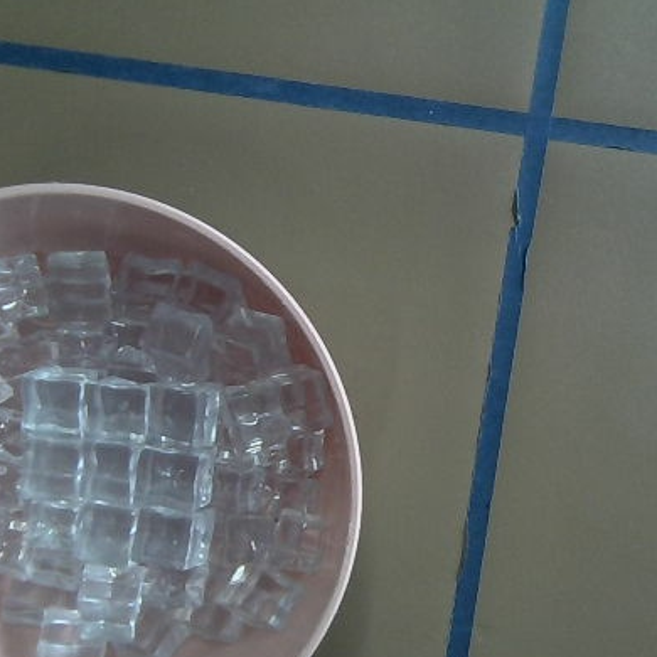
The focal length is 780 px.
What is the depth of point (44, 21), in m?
0.346
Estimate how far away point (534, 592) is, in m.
0.357
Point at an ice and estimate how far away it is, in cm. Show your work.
Position in the image: (16, 283)
Endpoints: (9, 257), (24, 317)
Apparent span = sqrt((24 - 9)^2 + (317 - 257)^2) = 62 px
Actual span: about 2.4 cm
Depth = focal length * actual span / apparent span = 780 * 2.4 / 62 = 30.2 cm
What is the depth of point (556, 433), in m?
0.352
